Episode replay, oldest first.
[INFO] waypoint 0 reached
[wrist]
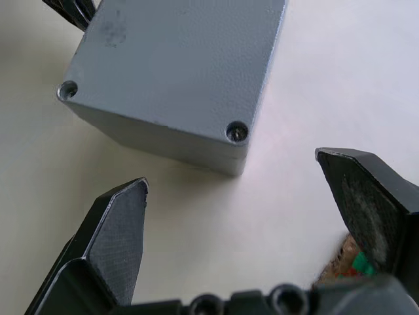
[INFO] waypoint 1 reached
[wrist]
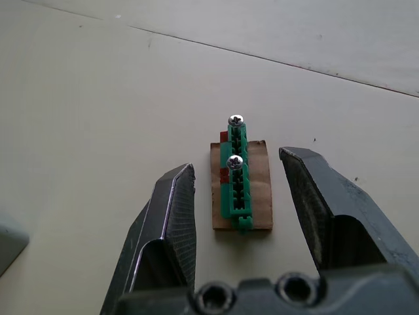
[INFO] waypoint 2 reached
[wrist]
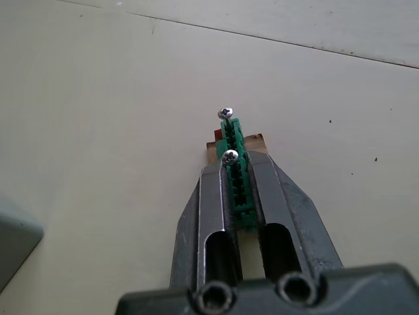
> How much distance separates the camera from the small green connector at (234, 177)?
0.10 metres
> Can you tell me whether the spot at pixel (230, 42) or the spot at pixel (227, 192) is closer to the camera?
The spot at pixel (227, 192)
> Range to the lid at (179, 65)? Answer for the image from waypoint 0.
0.09 metres
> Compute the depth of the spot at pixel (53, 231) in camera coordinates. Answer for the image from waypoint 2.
0.13 metres
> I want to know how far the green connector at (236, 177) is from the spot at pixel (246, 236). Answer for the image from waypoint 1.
0.03 metres
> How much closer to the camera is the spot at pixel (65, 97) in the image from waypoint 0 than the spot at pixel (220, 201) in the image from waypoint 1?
0.03 metres
